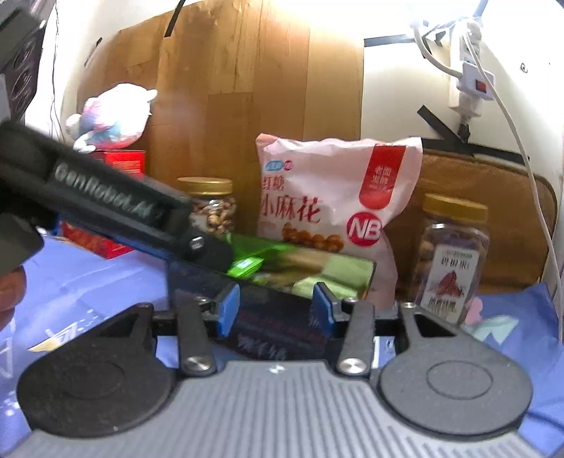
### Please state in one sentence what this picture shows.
The picture shows a robotic gripper in front of a dark open box, with a snack bag, jars and other items behind it on a blue patterned cloth.

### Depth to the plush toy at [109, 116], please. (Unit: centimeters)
36.3 cm

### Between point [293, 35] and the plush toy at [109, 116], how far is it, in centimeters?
34.2 cm

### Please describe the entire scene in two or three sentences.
A black and grey gripper with blue details occupies the foreground, and a dark robotic part with part of a hand is visible at the left. Beyond them, a dark open box containing green items stands on a blue patterned cloth, near a white and red bag, two jars with gold-coloured lids, a red box and a pastel plush toy. Brown panels, a white wall and white cables form the background.

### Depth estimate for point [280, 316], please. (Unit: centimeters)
20.6 cm

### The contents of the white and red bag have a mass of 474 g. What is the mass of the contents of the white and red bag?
The contents of the white and red bag have a mass of 474 g.

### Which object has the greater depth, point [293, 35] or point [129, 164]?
point [129, 164]

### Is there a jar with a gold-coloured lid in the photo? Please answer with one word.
Yes

